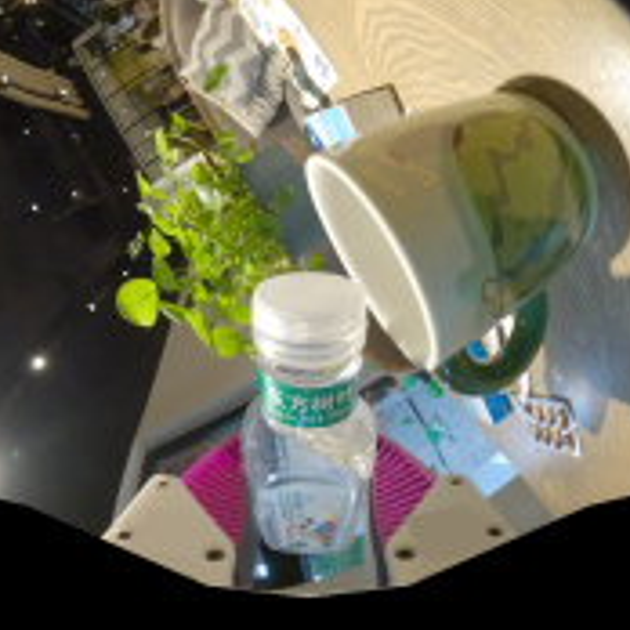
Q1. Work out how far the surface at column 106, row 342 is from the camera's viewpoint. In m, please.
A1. Seen from the camera, the surface at column 106, row 342 lies at a depth of 2.82 m.

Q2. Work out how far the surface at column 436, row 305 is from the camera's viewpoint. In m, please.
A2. Seen from the camera, the surface at column 436, row 305 lies at a depth of 0.07 m.

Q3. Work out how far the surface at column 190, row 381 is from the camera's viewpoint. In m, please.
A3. Seen from the camera, the surface at column 190, row 381 lies at a depth of 2.15 m.

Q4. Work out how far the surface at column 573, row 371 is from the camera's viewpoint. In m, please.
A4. Seen from the camera, the surface at column 573, row 371 lies at a depth of 0.14 m.

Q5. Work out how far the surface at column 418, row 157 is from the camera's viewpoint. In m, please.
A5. Seen from the camera, the surface at column 418, row 157 lies at a depth of 0.07 m.

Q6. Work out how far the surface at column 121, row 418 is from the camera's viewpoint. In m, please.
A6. Seen from the camera, the surface at column 121, row 418 lies at a depth of 2.40 m.

